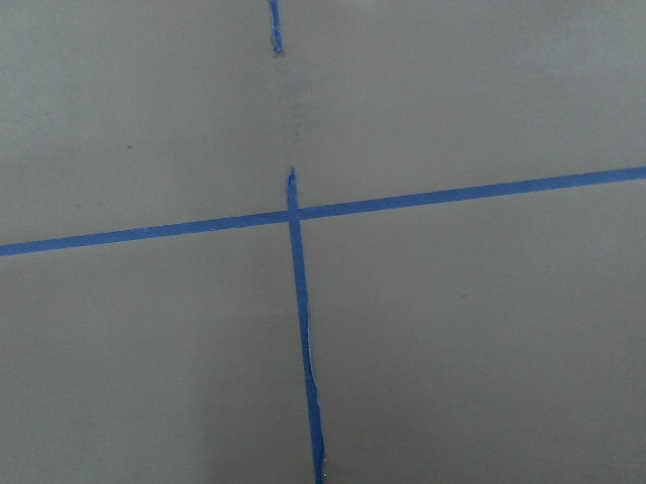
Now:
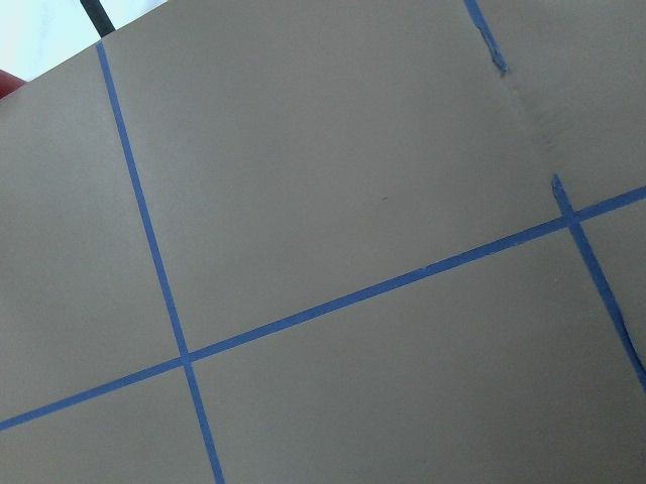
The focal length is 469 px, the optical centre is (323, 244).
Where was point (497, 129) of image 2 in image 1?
[254, 108]
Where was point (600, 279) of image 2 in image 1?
[300, 279]
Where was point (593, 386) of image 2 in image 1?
[263, 381]
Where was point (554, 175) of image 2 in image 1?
[291, 169]
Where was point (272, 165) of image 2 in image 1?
[28, 81]
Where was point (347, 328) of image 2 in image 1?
[54, 271]
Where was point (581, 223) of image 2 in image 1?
[301, 221]
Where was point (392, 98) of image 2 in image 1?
[166, 46]
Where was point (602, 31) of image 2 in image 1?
[374, 41]
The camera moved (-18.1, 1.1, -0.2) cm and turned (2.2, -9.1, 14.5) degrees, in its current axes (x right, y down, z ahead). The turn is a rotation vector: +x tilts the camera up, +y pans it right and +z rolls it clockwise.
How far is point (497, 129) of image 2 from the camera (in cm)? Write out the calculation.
Match in image 1: (254, 108)
Lens distortion: small
With the camera's turn undone = (254, 108) rotated by (-2.2, 9.1, -14.5) degrees = (300, 141)
Parallax in x = 300 - 497 = -197 px
Pixels from centre = 300 - 323 = -23 px
Depth = (focal length * move right - pixels from centre * move ahead) / parallax = (469 * (-18.1) - (-23) * (-0.2)) / (-197) = (-8488.9 - 4.6) / (-197) = -8493.5 / (-197) = 43.1 cm
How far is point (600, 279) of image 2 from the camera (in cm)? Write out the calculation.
Match in image 1: (300, 279)
Lens distortion: small
With the camera's turn undone = (300, 279) rotated by (-2.2, 9.1, -14.5) degrees = (386, 293)
Parallax in x = 386 - 600 = -214 px
Pixels from centre = 386 - 323 = 63 px
Depth = (focal length * move right - pixels from centre * move ahead) / parallax = (469 * (-18.1) - 63 * (-0.2)) / (-214) = (-8488.9 - (-12.6)) / (-214) = -8476.3 / (-214) = 39.6 cm
